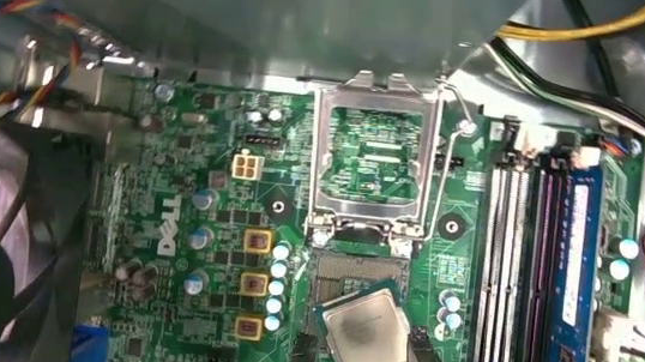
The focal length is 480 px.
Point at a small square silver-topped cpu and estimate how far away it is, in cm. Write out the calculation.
Pixel: (365, 329)
Endpoints: (329, 348), (406, 319)
Size in pixels = sqrt((406 - 329)**2 + (348 - 319)**2) = 82 px
Actual size ~ 3.4 cm
Depth = focal length * actual size / size in pixels = 480 * 3.4 / 82 = 19.9 cm
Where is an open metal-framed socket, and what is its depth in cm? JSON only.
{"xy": [353, 269], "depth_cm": 20.3}
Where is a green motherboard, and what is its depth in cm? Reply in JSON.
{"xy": [182, 174], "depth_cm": 20.7}
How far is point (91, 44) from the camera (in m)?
0.19
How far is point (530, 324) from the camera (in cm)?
19.8
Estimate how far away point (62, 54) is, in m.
0.18
